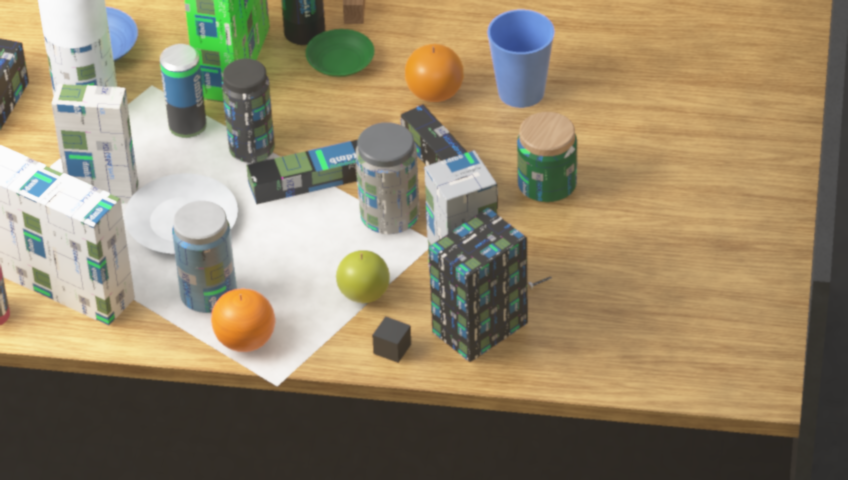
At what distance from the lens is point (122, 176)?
3964 mm

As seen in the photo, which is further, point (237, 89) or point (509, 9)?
point (509, 9)

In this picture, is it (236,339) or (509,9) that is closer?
(236,339)

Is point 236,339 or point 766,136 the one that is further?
point 766,136

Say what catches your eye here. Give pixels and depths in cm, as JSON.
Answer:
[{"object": "box", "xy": [96, 137], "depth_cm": 391.7}, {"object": "can", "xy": [183, 91], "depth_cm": 401.8}]

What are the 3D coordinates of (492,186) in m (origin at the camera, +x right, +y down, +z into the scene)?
(0.086, -0.067, 3.733)

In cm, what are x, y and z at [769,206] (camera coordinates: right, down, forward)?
(46.1, -4.5, 396.2)

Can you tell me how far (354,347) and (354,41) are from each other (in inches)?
22.64

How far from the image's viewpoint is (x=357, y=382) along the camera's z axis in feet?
12.350

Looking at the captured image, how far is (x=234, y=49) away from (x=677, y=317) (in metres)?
0.728

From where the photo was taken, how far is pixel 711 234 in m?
3.929

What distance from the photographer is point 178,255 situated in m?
3.792

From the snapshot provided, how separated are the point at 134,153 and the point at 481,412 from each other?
41.25 inches

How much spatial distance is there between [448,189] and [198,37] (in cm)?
51.9

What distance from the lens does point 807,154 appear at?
4030mm

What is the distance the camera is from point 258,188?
397.1 centimetres

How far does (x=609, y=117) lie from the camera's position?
4.093 meters

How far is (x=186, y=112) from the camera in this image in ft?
13.276
